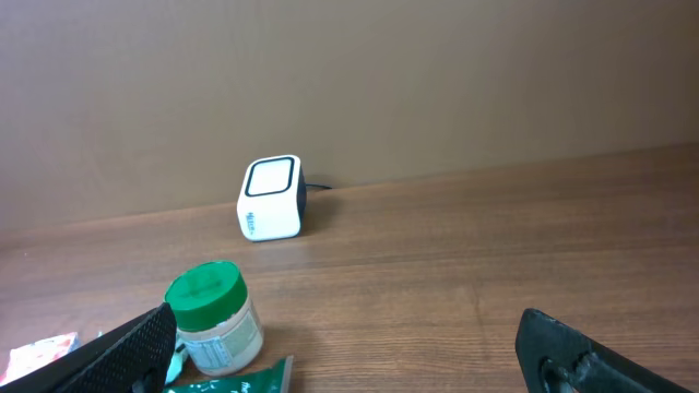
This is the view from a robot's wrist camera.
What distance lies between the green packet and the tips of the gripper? 22.8 cm
